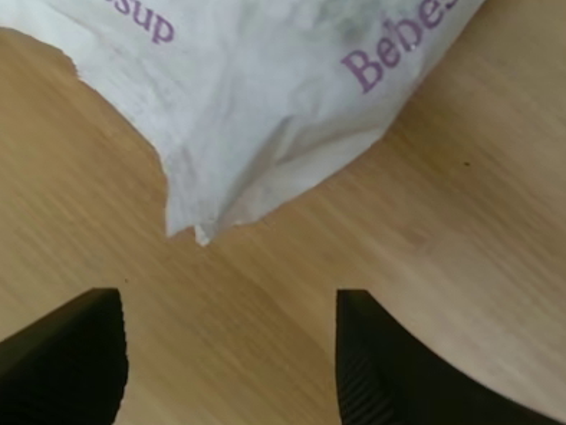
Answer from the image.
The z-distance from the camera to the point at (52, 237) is 18.3 centimeters.
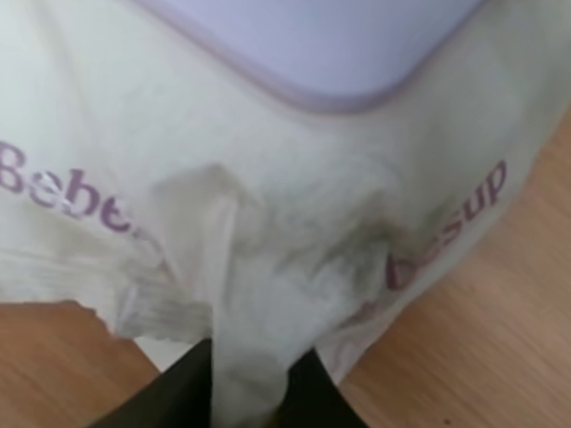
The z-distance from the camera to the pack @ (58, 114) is 9.8 centimeters.
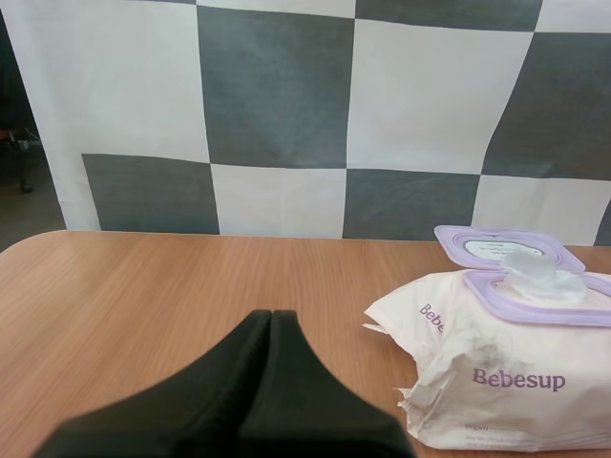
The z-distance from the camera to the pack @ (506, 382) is 20.7 centimeters.
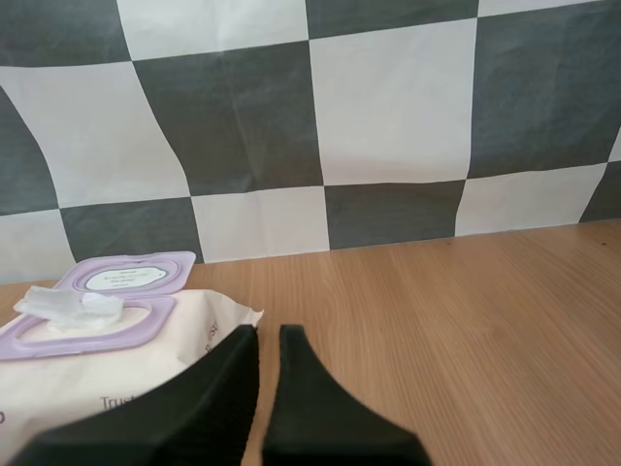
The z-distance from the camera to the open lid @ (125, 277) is 31.7 centimeters.
